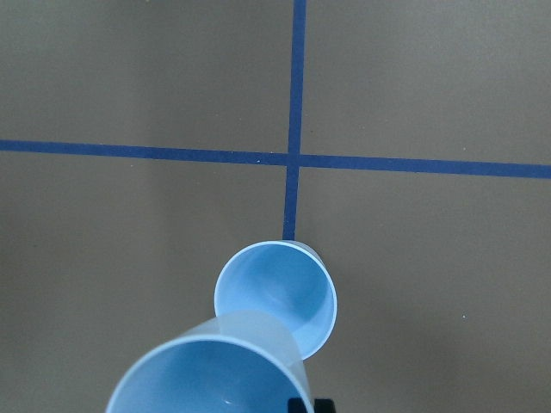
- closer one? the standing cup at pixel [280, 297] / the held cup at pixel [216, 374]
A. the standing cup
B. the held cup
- B
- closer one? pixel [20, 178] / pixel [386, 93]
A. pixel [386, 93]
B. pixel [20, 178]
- A
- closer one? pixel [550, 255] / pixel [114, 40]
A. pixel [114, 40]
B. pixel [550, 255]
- B
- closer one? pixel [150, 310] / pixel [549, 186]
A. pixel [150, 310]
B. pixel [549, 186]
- B
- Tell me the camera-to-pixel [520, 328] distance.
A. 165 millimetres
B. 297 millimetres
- B
